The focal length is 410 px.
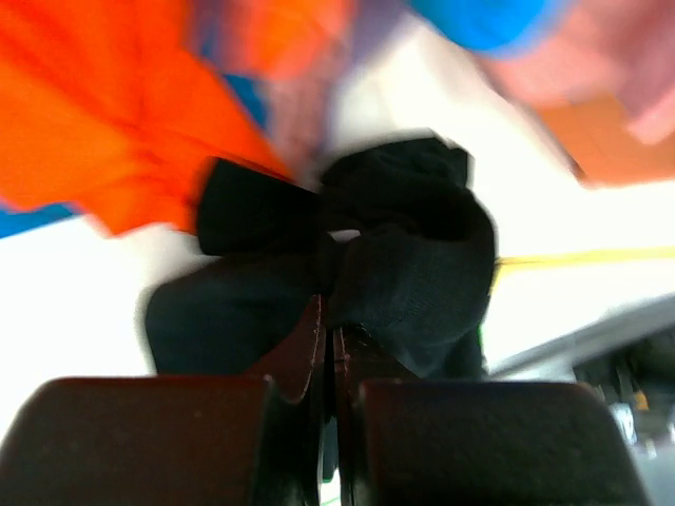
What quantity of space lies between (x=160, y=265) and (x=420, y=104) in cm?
28.8

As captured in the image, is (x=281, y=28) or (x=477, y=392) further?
(x=281, y=28)

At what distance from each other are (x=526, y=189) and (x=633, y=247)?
0.179 meters

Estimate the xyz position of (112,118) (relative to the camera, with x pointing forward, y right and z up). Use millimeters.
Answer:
(245, -136, 83)

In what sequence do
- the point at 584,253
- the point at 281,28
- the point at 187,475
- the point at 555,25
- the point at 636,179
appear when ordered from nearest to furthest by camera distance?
the point at 187,475, the point at 555,25, the point at 281,28, the point at 636,179, the point at 584,253

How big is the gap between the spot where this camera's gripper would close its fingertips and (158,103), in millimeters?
188

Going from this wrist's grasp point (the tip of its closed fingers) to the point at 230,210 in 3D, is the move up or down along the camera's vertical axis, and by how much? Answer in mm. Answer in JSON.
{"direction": "up", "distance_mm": 53}

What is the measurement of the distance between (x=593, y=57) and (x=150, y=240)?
31.0 centimetres

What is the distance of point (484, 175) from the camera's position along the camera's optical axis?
17.13 inches

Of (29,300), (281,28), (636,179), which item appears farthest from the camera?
(636,179)

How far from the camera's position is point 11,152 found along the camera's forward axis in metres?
0.254

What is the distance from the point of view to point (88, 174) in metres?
0.265

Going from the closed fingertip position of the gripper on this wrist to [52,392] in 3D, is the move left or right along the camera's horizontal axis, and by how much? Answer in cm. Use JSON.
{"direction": "left", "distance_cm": 2.2}

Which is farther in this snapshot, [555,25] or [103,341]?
[103,341]

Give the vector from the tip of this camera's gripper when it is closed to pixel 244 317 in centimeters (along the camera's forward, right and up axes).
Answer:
(10.6, -5.7, -1.9)

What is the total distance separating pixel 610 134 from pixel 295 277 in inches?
13.33

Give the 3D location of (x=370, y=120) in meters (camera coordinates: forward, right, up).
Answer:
(0.394, 0.030, 0.131)

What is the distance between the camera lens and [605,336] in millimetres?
486

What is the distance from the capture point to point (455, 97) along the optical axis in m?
0.426

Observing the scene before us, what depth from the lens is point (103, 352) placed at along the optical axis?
1.040 ft

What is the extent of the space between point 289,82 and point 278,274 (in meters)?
0.135

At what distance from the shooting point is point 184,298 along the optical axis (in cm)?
25.6

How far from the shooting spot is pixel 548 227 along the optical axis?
463 mm

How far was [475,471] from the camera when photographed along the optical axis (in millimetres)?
30

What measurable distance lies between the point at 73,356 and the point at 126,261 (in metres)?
0.081

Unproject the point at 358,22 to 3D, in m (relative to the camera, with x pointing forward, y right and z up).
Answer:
(0.247, 0.011, 0.142)

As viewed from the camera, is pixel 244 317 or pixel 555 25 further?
pixel 244 317
